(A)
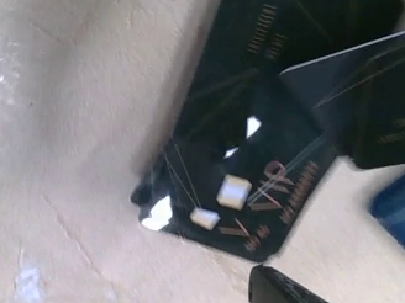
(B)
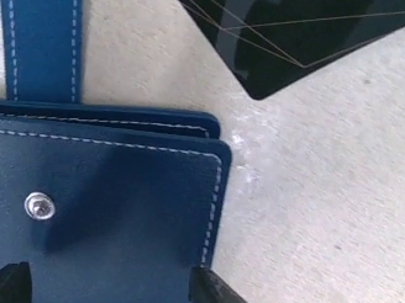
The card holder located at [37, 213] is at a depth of 149 mm.
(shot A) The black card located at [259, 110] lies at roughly 176 mm from the camera.
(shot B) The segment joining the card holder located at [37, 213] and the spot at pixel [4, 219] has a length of 10 mm.
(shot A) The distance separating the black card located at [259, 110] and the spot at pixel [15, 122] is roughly 84 mm.
